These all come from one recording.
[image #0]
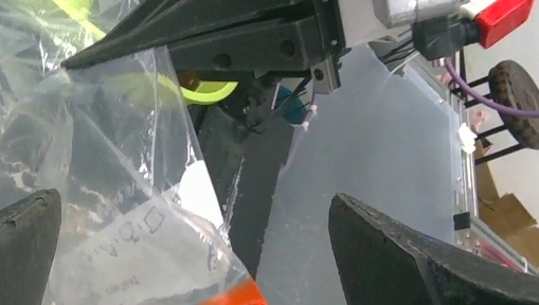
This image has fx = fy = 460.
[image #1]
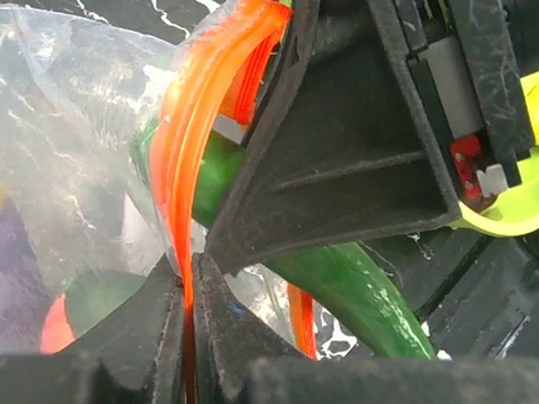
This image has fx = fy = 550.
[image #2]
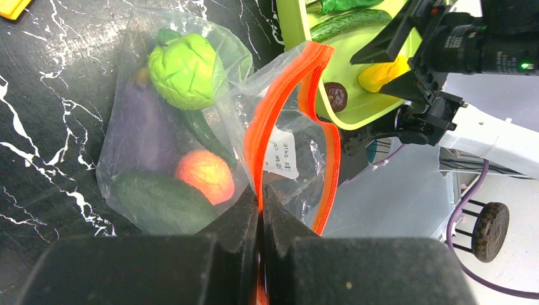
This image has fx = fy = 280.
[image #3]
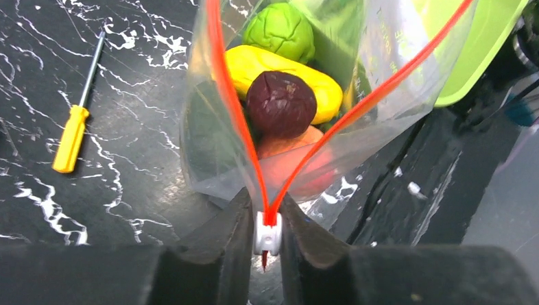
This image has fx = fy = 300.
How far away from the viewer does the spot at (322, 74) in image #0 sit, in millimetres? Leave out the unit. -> 224
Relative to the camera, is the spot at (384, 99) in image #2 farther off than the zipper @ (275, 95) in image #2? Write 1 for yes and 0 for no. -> 1
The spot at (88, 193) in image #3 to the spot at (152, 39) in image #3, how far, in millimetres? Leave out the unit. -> 188
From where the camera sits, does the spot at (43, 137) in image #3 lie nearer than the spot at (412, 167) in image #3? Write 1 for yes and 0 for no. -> 1
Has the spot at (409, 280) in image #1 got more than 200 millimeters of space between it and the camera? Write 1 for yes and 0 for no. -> 1
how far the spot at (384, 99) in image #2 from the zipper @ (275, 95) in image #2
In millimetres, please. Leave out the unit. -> 434
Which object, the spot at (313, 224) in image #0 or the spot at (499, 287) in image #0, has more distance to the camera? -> spot at (313, 224) in image #0
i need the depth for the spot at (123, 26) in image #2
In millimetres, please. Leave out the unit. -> 297
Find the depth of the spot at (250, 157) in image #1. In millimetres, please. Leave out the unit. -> 165
